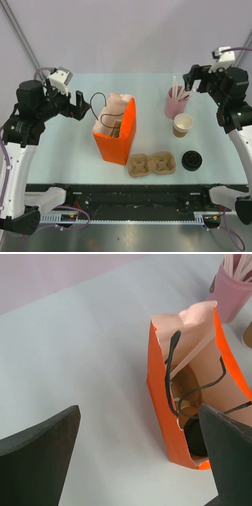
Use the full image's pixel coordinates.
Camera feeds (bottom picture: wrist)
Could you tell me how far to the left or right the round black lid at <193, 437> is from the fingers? Maybe 9.9 centimeters to the right.
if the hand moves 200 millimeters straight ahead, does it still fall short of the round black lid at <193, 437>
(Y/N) N.
